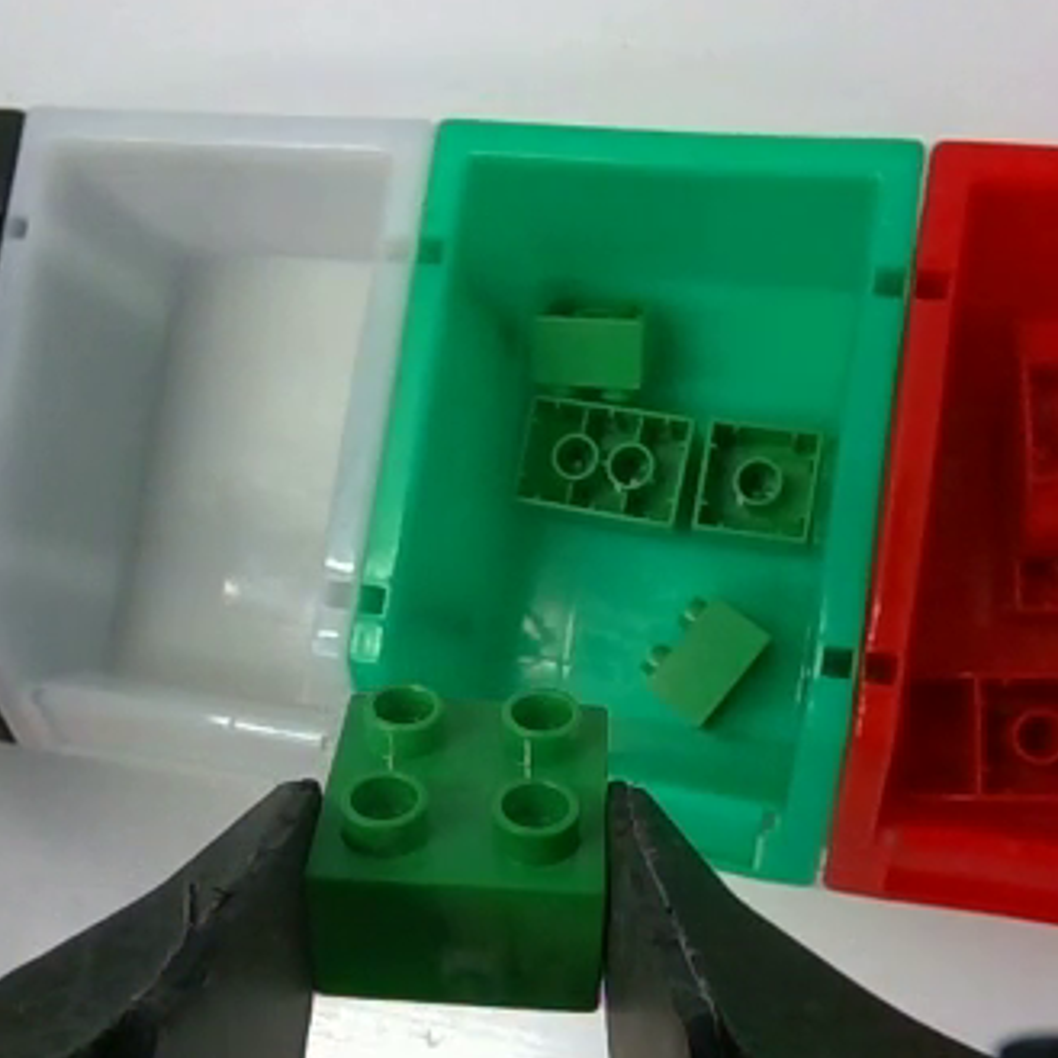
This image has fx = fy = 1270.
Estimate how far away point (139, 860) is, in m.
0.411
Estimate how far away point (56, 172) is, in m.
0.350
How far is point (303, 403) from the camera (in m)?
0.407
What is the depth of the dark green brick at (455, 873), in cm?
14.7
